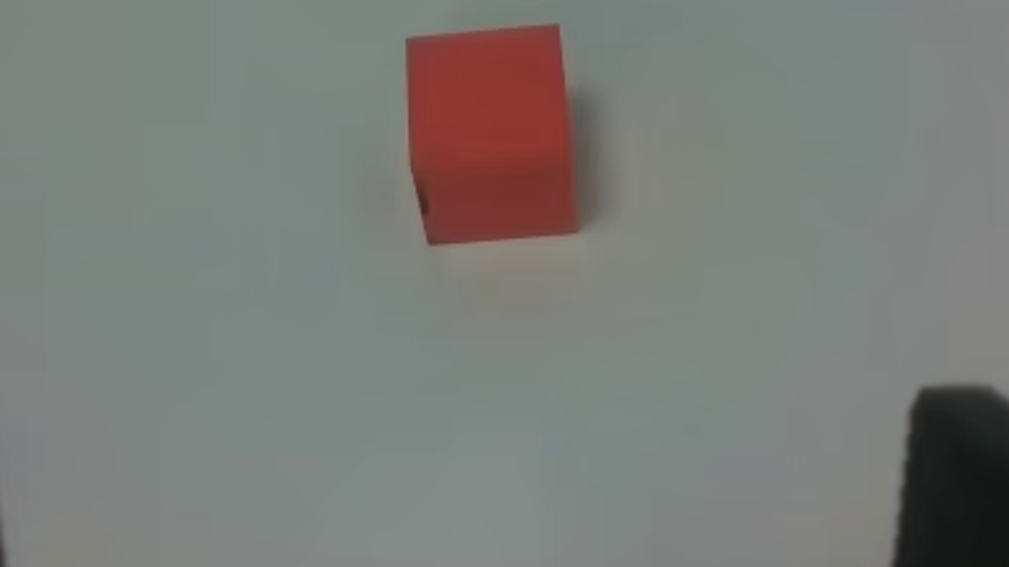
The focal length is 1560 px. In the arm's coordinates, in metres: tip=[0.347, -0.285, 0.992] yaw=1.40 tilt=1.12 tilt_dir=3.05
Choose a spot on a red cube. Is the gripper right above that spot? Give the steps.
Red cube: at (491, 132)
Going straight down, the gripper lands: below the picture
Gap right in the picture ≈ 0.004 m
Gap up in the picture ≈ 0.177 m
Picture right, in the arm's axes = (cos(yaw), sin(yaw)) = (cos(1.40), sin(1.40)) = (0.170, 0.985)
Picture up, in the arm's axes = (-sin(yaw), cos(yaw)) = (-0.985, 0.170)
Move = gap right × picture right + gap up × picture up = 0.004 × (0.170, 0.985) + 0.177 × (-0.985, 0.170) = (-0.174, 0.034) m
Goal = tip + move = (0.347, -0.285) + (-0.174, 0.034) = (0.173, -0.251) m
Length of the move = √((-0.174)² + 0.034²) = 0.177 m
Lined up (within 0.02 m)? 0.177 ≥ 0.02, so no
